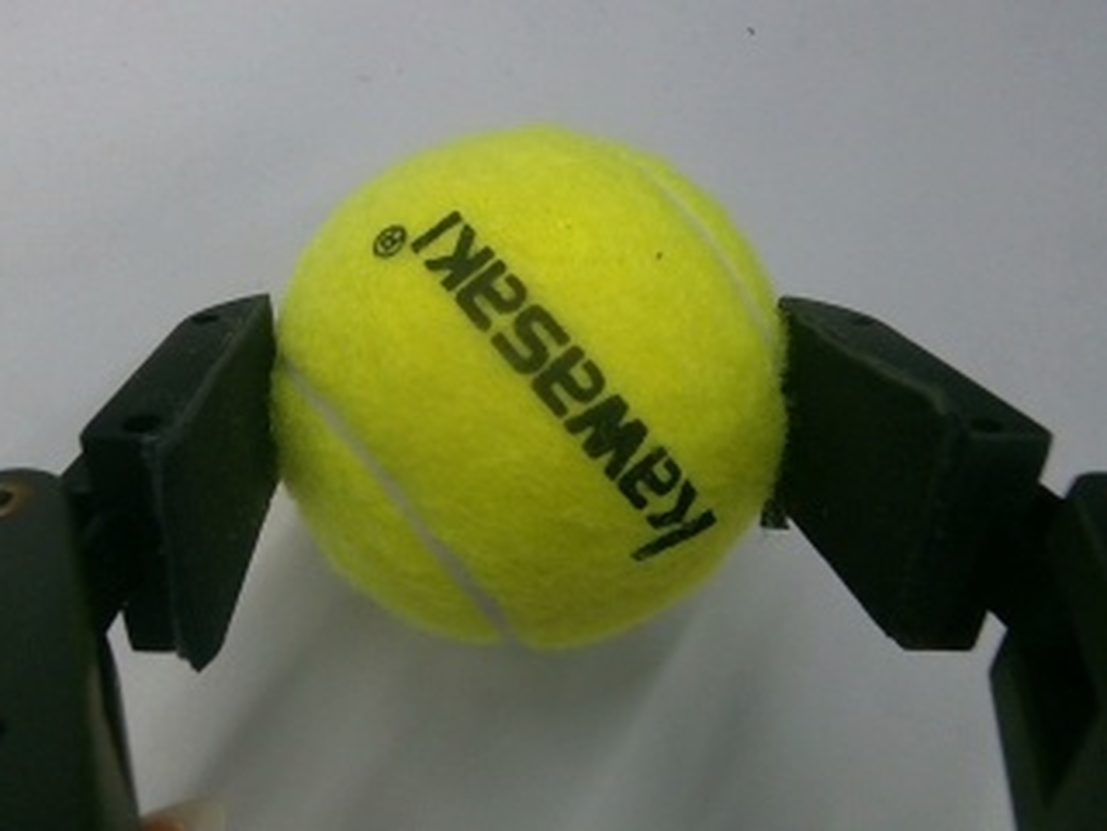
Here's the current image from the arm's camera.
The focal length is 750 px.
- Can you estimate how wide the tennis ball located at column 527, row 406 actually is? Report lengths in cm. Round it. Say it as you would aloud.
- six centimetres
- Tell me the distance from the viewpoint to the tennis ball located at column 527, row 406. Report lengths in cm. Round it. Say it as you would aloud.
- eight centimetres
